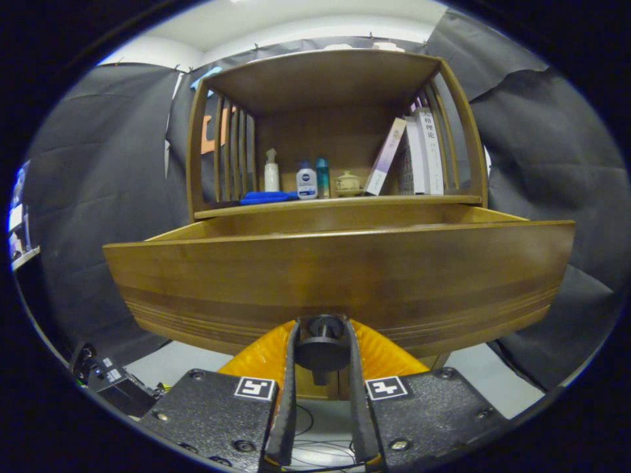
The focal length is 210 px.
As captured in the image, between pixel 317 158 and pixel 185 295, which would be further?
pixel 317 158

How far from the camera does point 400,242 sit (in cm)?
12.8

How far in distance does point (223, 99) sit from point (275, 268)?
0.565m

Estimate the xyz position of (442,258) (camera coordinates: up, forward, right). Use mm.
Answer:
(-17, 126, 86)

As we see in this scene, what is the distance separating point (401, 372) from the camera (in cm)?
6.9

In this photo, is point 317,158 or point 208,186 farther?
point 208,186

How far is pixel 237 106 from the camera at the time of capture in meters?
0.489

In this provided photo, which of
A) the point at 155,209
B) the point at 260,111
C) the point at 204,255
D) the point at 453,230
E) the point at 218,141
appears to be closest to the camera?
the point at 453,230

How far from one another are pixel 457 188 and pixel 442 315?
35.3 cm

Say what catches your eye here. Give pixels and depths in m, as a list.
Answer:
- white spray bottle [271, 172]: 0.608 m
- small lidded pot [348, 183]: 0.551 m
- teal bottle [323, 177]: 0.607 m
- countertop [438, 198]: 0.298 m

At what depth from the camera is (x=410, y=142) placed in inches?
16.91

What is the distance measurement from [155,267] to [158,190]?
1023 mm

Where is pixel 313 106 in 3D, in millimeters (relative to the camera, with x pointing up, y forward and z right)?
(487, 566, -12)

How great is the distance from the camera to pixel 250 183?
63.8cm

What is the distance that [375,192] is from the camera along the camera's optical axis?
459mm

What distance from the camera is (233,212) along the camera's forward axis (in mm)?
353

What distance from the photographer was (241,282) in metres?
0.149

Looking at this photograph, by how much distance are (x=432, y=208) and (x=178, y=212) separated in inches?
44.92
